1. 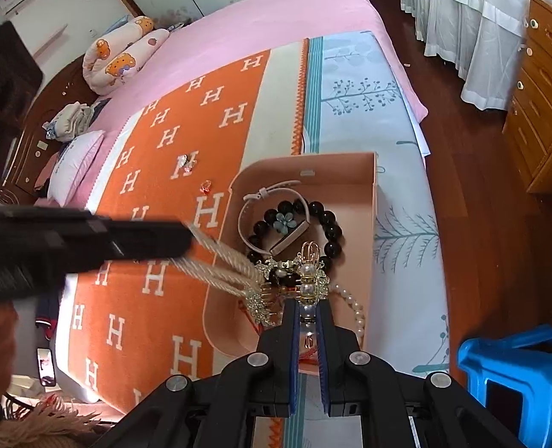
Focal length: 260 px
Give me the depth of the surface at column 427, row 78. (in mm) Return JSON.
{"estimate_mm": 1155}
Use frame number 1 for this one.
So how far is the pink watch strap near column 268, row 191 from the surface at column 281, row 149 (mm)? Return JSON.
{"estimate_mm": 104}
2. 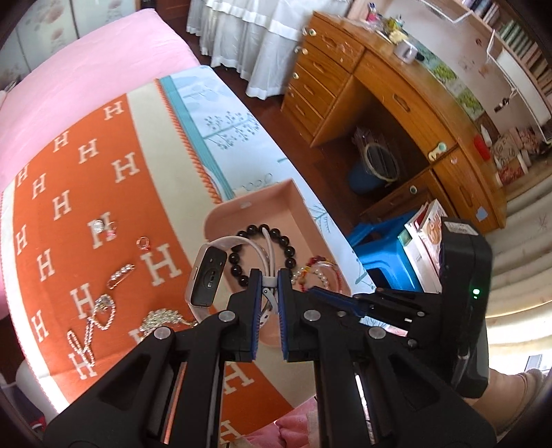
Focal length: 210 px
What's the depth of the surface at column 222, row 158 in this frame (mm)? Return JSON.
{"estimate_mm": 325}
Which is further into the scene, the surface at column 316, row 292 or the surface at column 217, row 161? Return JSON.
{"estimate": "surface at column 217, row 161"}
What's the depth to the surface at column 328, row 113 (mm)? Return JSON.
{"estimate_mm": 987}
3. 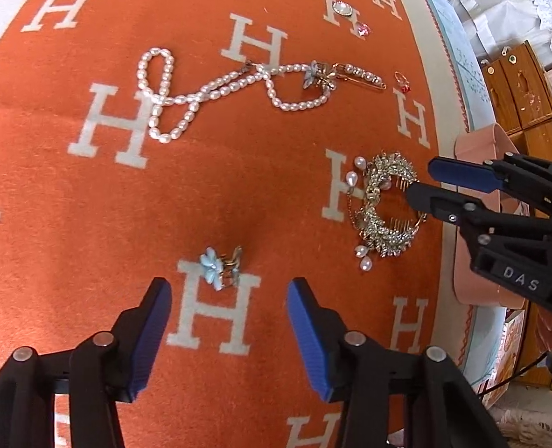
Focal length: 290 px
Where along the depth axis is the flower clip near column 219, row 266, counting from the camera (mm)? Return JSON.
{"estimate_mm": 148}
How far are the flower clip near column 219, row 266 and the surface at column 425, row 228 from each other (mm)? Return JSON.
{"estimate_mm": 175}
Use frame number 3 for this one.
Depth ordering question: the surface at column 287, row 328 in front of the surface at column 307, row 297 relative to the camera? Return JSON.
{"estimate": false}
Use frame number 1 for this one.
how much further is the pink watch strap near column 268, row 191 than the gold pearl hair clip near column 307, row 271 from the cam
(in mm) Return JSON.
{"estimate_mm": 38}
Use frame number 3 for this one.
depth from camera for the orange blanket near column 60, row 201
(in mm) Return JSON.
{"estimate_mm": 121}
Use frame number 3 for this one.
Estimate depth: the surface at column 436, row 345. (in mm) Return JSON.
{"estimate_mm": 223}
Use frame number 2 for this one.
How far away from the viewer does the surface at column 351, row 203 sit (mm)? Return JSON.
{"estimate_mm": 1180}
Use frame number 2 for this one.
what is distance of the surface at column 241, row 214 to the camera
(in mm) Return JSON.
{"estimate_mm": 286}
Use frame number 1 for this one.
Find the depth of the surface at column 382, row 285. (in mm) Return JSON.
{"estimate_mm": 205}
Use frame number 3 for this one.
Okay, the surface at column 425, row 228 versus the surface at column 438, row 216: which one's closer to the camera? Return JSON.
{"estimate": "surface at column 438, row 216"}
